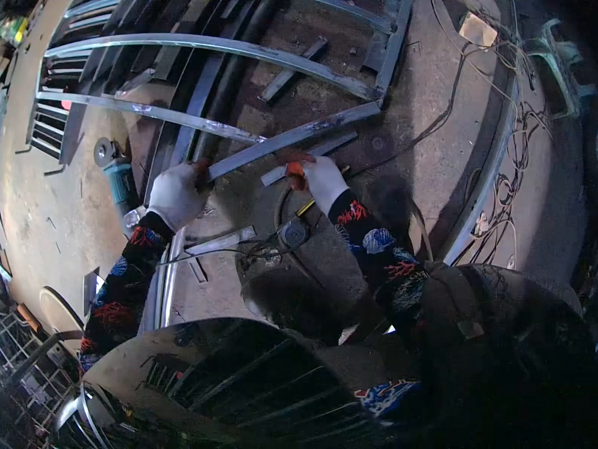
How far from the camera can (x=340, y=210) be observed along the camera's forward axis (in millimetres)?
401

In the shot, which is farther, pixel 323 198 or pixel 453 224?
pixel 453 224

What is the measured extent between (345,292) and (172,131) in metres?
0.609

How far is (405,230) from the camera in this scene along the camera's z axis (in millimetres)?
462

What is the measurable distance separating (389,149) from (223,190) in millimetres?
410

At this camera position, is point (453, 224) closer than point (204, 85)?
No

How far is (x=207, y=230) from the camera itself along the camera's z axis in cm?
54.1

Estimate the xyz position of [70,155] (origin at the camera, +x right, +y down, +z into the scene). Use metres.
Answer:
(-0.792, -0.253, 0.471)

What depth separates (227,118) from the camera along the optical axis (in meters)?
0.466

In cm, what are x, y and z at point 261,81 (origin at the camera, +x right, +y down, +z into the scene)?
(-7.7, -33.1, 44.9)

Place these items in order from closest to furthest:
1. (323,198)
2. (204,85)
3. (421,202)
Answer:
(323,198)
(204,85)
(421,202)

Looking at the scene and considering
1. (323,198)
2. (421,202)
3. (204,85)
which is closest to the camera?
(323,198)

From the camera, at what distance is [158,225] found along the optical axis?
13.01 inches

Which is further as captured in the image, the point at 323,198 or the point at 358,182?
the point at 358,182

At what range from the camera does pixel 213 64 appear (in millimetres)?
418

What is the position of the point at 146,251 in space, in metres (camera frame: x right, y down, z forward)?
(-0.236, 0.042, 0.299)

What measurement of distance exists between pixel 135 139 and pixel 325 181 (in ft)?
1.687

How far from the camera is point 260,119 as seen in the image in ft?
1.573

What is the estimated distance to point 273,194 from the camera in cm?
53.1

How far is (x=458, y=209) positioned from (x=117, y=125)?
101.0 cm

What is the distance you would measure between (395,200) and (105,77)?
0.825 meters

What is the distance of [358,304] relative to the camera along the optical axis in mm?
592

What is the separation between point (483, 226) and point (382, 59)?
1.833ft
